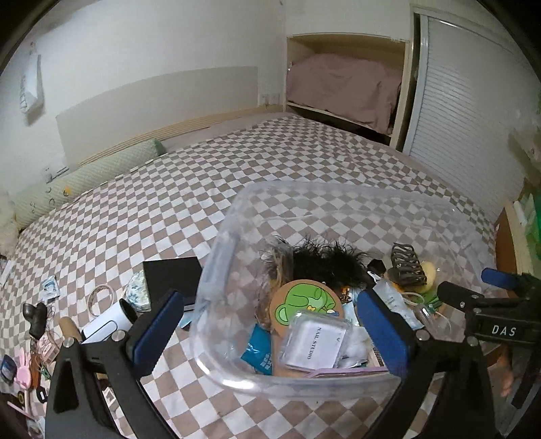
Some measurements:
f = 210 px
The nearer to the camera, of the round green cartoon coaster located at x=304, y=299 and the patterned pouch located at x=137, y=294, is the round green cartoon coaster.
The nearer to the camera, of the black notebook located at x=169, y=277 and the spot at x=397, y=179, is the black notebook located at x=169, y=277.
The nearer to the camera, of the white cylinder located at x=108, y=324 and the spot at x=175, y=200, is the white cylinder located at x=108, y=324.
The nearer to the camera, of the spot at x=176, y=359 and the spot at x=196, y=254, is the spot at x=176, y=359.
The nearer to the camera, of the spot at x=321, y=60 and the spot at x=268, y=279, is the spot at x=268, y=279.
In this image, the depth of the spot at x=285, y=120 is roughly 1.083 m.
